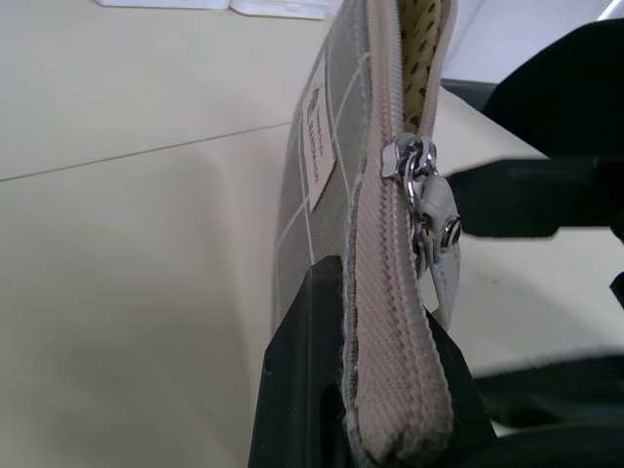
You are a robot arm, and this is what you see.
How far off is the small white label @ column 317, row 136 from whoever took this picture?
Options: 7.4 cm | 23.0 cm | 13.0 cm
13.0 cm
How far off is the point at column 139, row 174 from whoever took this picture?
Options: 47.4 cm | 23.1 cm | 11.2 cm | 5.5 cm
23.1 cm
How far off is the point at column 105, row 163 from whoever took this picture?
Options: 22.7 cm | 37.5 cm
22.7 cm
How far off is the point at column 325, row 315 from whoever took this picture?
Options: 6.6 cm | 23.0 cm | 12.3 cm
6.6 cm
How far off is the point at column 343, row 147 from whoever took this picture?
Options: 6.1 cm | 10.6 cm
10.6 cm
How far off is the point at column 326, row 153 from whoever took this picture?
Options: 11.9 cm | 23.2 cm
11.9 cm
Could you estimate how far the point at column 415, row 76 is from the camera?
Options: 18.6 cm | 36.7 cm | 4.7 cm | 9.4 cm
9.4 cm
